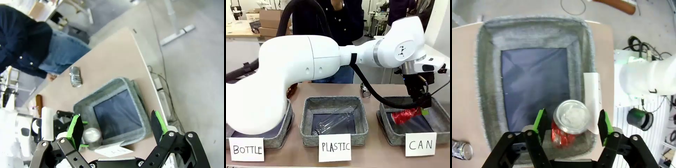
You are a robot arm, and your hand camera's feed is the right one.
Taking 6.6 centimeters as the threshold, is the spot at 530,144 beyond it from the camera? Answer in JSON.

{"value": true}

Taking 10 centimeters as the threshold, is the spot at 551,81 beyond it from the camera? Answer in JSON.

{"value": true}

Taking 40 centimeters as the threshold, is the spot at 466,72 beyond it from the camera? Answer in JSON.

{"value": false}

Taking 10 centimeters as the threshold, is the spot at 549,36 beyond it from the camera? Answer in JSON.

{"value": true}

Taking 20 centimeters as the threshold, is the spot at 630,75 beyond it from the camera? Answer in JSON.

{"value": true}

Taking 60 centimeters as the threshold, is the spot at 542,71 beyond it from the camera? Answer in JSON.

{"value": false}

